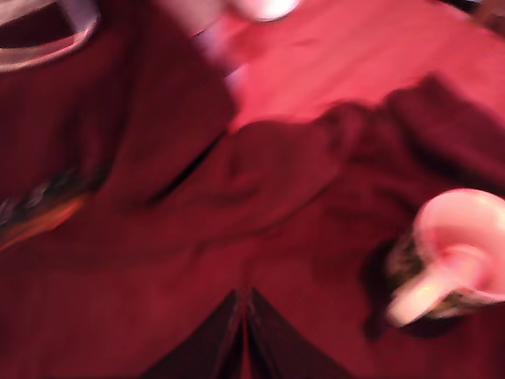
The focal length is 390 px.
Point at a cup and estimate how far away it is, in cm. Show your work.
Pixel: (457, 254)
Edge pixels: (444, 192), (444, 318)
Apparent size = 318 − 192 = 126 px
Real size ≈ 9.6 cm
Depth = focal length × real size ÷ apparent size = 390 × 9.6 ÷ 126 = 29.7 cm
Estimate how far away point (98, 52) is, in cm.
28.1
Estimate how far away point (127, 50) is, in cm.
28.6
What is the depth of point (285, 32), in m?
0.49
